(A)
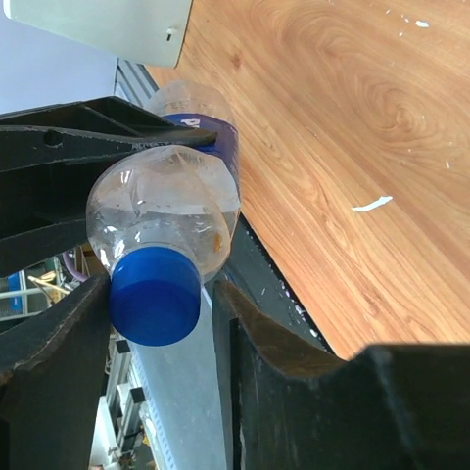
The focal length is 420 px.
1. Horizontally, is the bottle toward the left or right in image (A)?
left
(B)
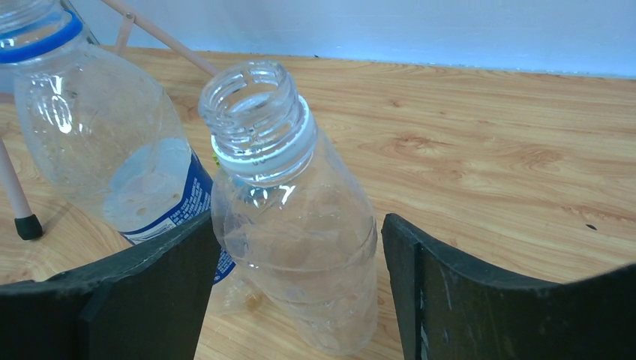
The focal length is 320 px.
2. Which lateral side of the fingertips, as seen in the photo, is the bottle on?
left
